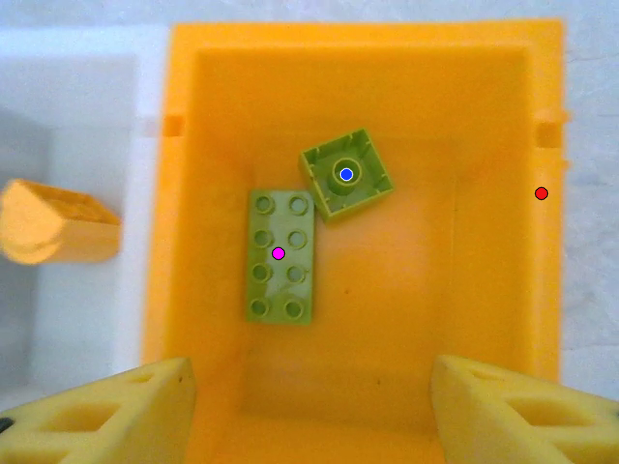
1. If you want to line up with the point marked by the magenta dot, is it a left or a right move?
Left.
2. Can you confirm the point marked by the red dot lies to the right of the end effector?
Yes.
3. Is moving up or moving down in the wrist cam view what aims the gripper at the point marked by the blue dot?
Up.
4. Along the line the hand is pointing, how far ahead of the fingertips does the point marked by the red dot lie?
About 3.2 cm.
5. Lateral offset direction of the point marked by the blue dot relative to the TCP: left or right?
Right.
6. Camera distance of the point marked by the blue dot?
About 17.2 cm.
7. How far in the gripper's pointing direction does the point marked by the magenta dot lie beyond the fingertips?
About 8.8 cm.
